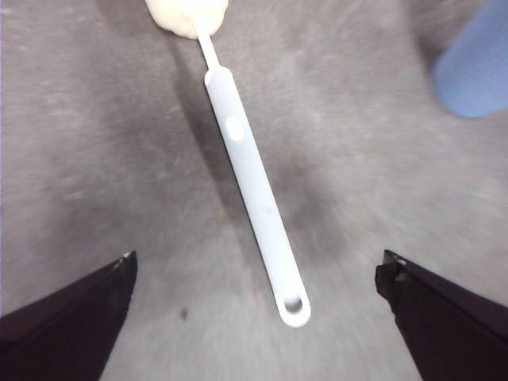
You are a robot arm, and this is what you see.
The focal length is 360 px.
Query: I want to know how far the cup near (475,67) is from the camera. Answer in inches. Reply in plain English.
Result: The cup near (475,67) appears at a camera distance of 9.3in.
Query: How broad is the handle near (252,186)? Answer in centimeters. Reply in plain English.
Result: The handle near (252,186) is roughly 1.8cm across.
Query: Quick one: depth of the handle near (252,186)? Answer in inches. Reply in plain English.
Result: Along the camera's viewing axis, the handle near (252,186) is 8.8in out.
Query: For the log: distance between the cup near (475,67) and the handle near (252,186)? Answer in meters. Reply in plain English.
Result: Measured in 3D, the distance from the cup near (475,67) to the handle near (252,186) is 0.166m.
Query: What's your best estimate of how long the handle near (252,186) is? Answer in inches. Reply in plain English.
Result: Taking its longest dimension, the handle near (252,186) measures about 6.8in.
